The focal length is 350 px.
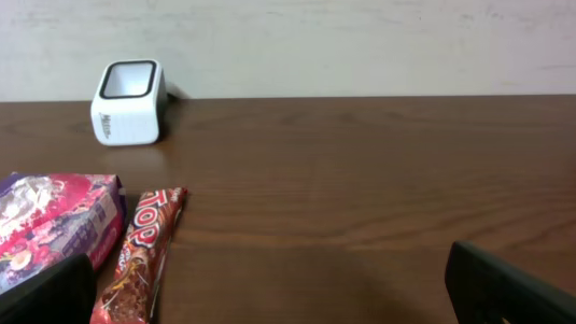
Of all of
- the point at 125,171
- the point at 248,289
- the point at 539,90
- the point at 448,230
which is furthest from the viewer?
the point at 539,90

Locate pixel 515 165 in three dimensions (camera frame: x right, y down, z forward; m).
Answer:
(0.267, 0.004, 0.429)

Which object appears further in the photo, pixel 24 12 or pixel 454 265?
pixel 24 12

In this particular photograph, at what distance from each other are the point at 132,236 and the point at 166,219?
3.4cm

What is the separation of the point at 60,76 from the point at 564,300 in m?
0.699

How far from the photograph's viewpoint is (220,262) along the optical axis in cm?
30.5

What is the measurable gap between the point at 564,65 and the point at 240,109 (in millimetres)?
511

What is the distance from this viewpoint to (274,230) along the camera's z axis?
1.105 ft

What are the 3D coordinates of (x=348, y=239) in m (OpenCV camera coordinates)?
(0.055, 0.071, 0.329)

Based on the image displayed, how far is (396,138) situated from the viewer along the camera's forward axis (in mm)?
483

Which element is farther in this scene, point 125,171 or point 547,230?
point 125,171

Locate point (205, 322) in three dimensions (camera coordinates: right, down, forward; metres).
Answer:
(-0.062, 0.119, 0.257)

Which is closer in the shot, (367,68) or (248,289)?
(248,289)

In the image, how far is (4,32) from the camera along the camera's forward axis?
21.03 inches

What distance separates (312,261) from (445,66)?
0.420 metres

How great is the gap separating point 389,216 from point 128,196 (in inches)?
10.96

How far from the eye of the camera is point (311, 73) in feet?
1.883

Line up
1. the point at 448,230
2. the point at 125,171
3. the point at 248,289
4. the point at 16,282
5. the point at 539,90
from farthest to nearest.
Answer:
the point at 539,90, the point at 125,171, the point at 448,230, the point at 248,289, the point at 16,282

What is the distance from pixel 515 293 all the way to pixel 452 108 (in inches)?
21.28

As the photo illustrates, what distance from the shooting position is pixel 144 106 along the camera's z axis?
17.34 inches

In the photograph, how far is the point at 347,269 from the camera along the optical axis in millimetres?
300

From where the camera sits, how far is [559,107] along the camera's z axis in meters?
0.562

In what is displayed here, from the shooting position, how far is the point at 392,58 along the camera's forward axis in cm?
56.0
